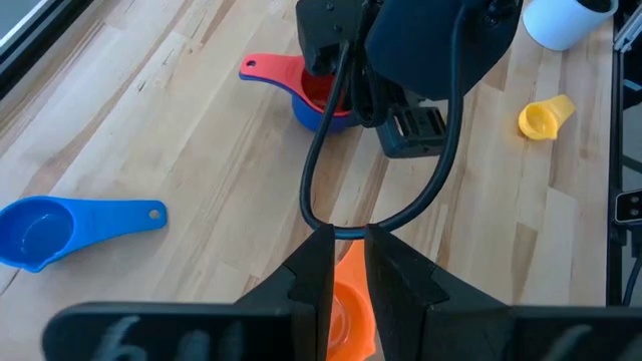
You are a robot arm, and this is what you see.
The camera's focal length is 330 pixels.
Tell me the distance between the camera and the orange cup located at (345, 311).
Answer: 30.9 cm
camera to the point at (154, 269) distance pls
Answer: 31.2 cm
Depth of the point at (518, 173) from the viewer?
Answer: 43.7 cm
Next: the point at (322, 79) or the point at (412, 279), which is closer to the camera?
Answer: the point at (412, 279)
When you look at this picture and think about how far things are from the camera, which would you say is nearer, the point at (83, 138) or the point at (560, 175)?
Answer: the point at (83, 138)
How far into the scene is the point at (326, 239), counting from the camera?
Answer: 9.1 cm
